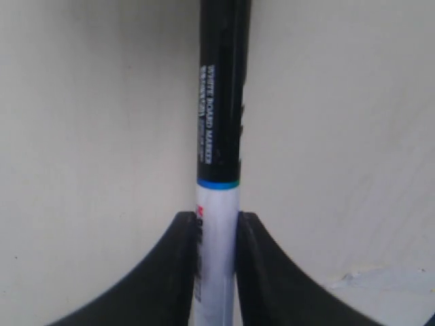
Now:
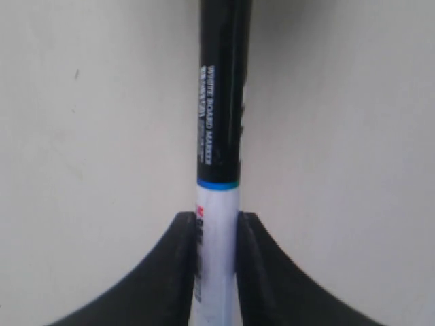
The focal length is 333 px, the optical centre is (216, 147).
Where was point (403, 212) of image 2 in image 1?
[359, 49]
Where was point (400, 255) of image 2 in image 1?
[349, 114]
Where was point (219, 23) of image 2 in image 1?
moved
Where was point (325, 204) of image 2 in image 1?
[265, 32]
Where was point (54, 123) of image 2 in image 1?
out of view
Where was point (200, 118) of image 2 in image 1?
moved
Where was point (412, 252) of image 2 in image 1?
[363, 110]
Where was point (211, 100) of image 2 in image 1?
moved
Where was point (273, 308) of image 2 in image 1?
on the gripper
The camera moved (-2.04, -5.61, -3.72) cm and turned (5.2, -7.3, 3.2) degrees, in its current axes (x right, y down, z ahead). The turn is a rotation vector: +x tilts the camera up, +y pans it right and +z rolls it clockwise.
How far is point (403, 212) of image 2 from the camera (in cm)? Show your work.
Match in image 1: (359, 49)
Lens distortion: small
Corrected for the turn = (359, 49) rotated by (-5.2, 7.3, -3.2) degrees = (403, 67)
Disparity in y = 67 - 212 = -145 px
Pixels from centre = 67 - 147 = -80 px
Depth = (focal length × move down - pixels from centre × move ahead) / disparity = (333 × (-5.61) - (-80) × (-3.72)) / (-145) = (-1868.13 - 297.6) / (-145) = -2165.73 / (-145) = 14.9 cm
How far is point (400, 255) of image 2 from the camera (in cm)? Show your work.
Match in image 1: (349, 114)
Lens distortion: small
Corrected for the turn = (349, 114) rotated by (-5.2, 7.3, -3.2) degrees = (399, 134)
Disparity in y = 134 - 255 = -121 px
Pixels from centre = 134 - 147 = -13 px
Depth = (focal length × move down - pixels from centre × move ahead) / disparity = (333 × (-5.61) - (-13) × (-3.72)) / (-121) = (-1868.13 - 48.36) / (-121) = -1916.49 / (-121) = 15.8 cm
